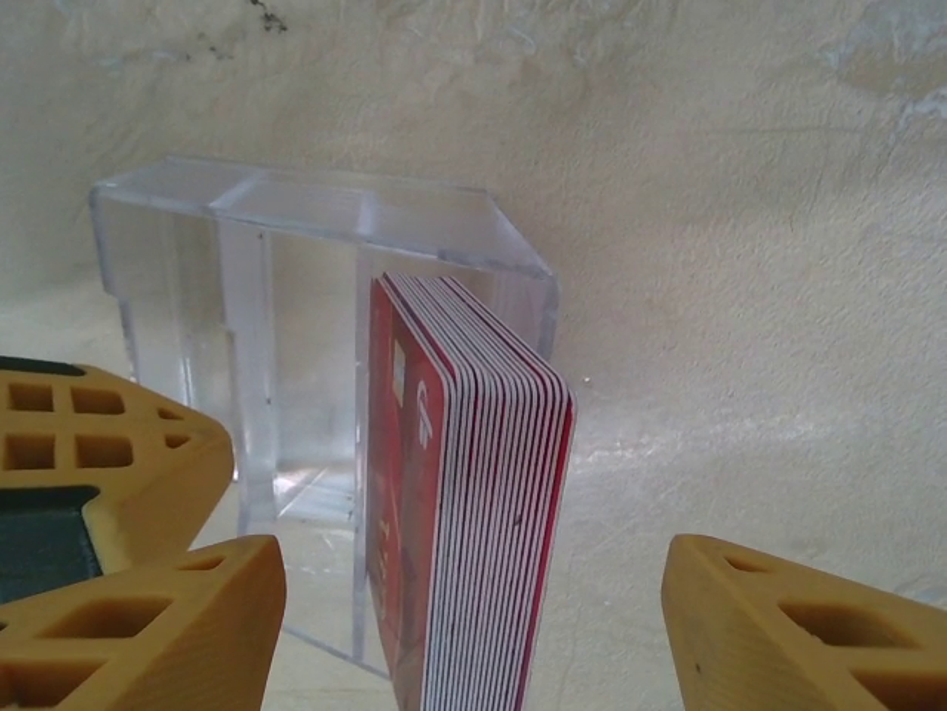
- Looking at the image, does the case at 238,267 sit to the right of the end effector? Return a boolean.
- false
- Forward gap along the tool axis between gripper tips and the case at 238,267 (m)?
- ~0.094 meters
